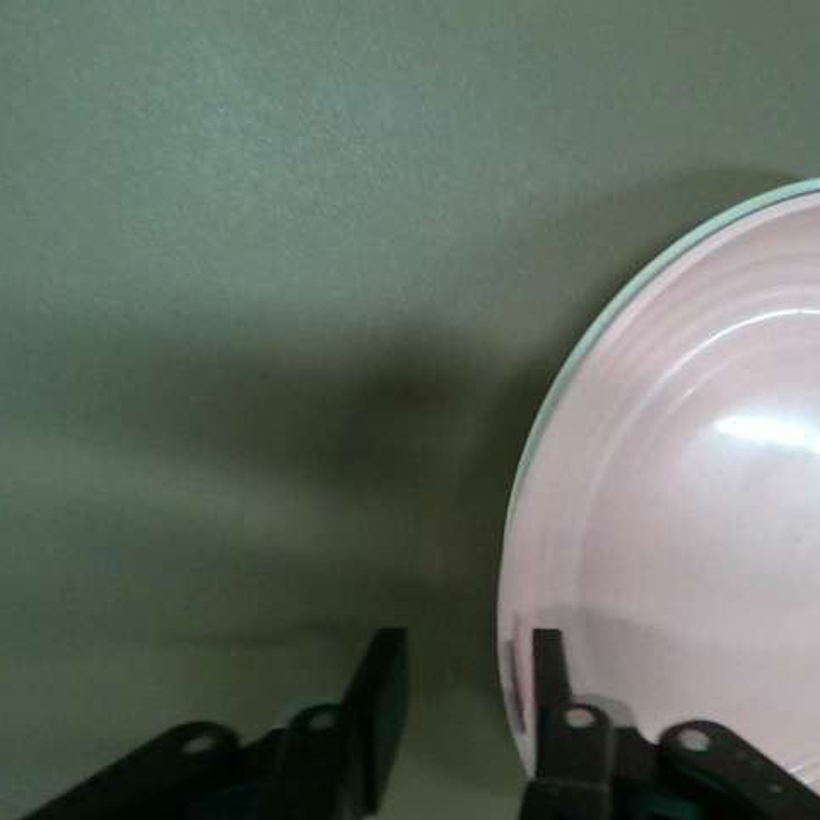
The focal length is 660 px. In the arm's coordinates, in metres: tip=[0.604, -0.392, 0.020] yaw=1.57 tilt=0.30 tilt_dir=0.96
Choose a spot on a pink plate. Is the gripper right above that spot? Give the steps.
Pink plate: at (779, 520)
Going straight down, the gripper lands at: (450, 614)
Error right in the image ≈ 0.094 m
Error up in the image ≈ 0.024 m
Image right, in the arm's axes = (cos(yaw), sin(yaw)) = (cos(1.57), sin(1.57)) = (0.001, 1.000)
Image up, in the arm's axes = (-sin(yaw), cos(yaw)) = (-1.000, 0.001)
Move = error right · image right + error up · image up = 0.094 · (0.001, 1.000) + 0.024 · (-1.000, 0.001) = (-0.024, 0.094) m
New position = tip + move = (0.604, -0.392) + (-0.024, 0.094) = (0.580, -0.298) m
Length of the move = √((-0.024)² + 0.094²) = 0.097 m
Lined up (within 0.02 m)? 0.097 ≥ 0.02, so no
